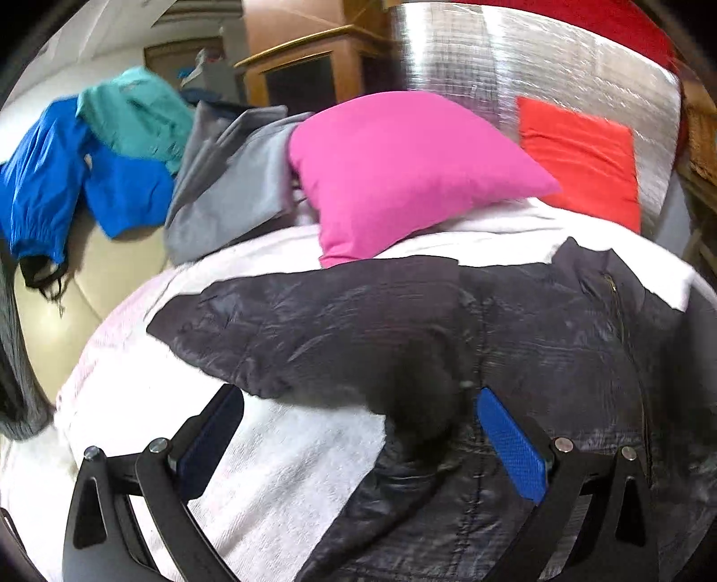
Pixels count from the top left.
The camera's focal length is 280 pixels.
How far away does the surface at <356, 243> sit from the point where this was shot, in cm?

35.1 cm

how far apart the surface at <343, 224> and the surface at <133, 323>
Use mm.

359 mm

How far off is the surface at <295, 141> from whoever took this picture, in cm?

39.2 cm

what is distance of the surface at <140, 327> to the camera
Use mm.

321 mm

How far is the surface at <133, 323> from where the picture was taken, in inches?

12.8 in

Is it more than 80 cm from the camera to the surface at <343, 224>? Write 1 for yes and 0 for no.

0

